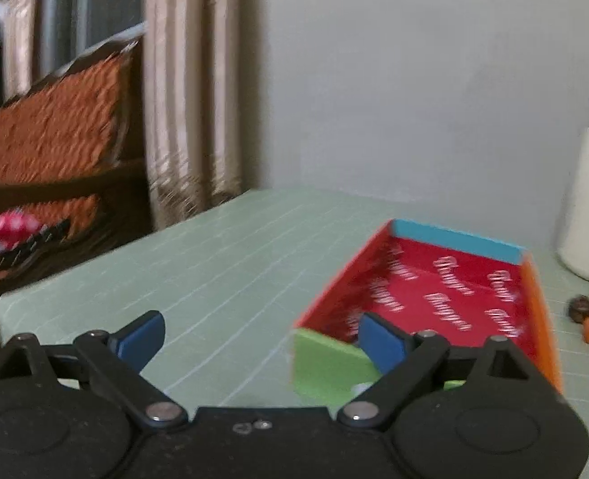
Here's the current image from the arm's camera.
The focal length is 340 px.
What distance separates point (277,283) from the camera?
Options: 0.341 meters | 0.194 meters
0.341 meters
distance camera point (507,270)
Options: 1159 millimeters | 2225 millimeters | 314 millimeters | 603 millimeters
314 millimeters
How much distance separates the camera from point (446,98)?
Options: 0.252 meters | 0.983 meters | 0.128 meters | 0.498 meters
0.498 meters
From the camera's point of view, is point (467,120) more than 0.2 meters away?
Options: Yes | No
Yes
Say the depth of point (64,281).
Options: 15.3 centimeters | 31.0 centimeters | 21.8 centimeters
31.0 centimeters
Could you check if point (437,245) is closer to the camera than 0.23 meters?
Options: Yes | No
No
